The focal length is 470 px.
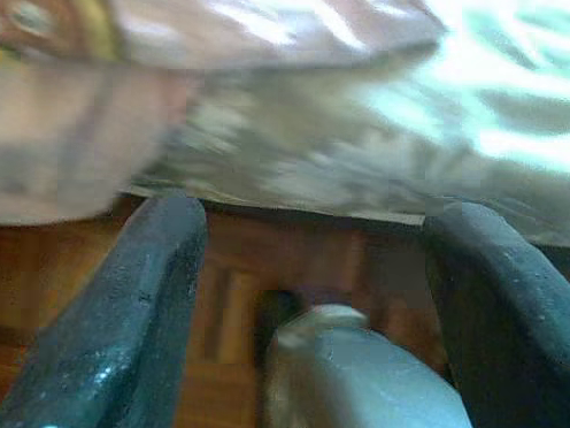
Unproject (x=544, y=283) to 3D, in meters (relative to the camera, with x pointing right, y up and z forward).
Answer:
(0.038, -0.010, 0.068)

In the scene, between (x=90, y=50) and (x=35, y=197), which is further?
(x=35, y=197)

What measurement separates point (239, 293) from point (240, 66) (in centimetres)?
48.2

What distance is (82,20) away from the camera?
20.8cm

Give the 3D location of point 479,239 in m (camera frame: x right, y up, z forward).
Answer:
(0.034, -0.004, 0.081)

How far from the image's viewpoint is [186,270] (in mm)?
82

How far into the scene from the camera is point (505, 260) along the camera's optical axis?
74 millimetres

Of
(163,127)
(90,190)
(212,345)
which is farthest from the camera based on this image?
(212,345)

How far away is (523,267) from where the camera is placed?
0.071 m

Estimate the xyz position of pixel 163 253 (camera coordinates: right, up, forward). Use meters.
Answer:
(-0.019, -0.006, 0.072)

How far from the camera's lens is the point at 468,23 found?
0.842 feet

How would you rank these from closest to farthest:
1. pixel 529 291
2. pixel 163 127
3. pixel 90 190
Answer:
pixel 529 291 < pixel 163 127 < pixel 90 190

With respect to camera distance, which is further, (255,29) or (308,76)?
(308,76)

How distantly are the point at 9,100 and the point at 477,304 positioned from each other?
0.257m

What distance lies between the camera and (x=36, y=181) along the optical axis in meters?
0.316

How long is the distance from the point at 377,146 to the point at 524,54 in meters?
0.098

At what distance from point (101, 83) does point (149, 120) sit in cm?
3.9

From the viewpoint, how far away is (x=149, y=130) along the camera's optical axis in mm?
284

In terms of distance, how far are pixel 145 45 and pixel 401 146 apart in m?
0.152

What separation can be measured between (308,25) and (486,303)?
186 millimetres

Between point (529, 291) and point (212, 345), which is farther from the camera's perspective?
point (212, 345)

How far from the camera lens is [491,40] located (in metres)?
0.259

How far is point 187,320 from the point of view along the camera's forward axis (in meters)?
0.085
